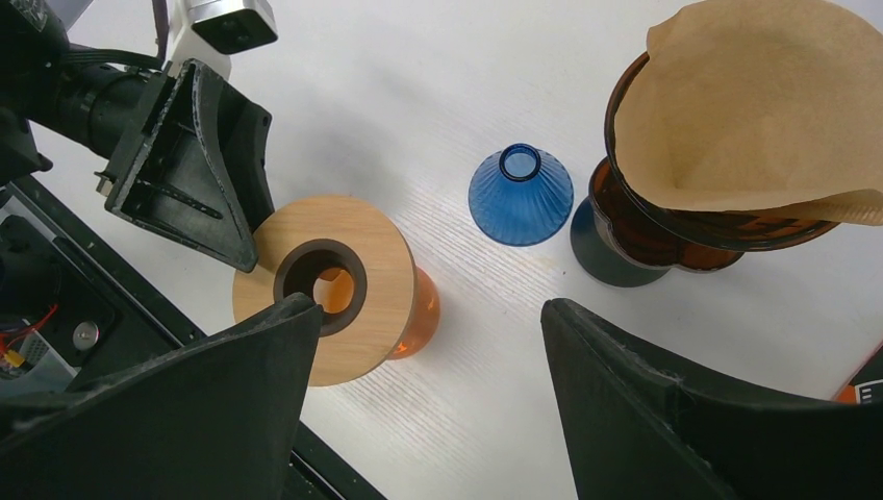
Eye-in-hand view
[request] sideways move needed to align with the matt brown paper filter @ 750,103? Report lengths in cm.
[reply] My estimate is 15.0 centimetres right.
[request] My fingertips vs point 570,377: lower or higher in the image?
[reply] In the image, the fingertips appear higher than point 570,377.
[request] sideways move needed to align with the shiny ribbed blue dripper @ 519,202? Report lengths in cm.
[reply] My estimate is 6.7 centimetres right.
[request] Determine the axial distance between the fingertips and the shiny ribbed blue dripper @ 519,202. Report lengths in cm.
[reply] 17.8 centimetres or so.
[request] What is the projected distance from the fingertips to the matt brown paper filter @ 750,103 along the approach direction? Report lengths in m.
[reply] The matt brown paper filter @ 750,103 is 0.106 metres ahead.
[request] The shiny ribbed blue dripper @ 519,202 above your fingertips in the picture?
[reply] Yes.
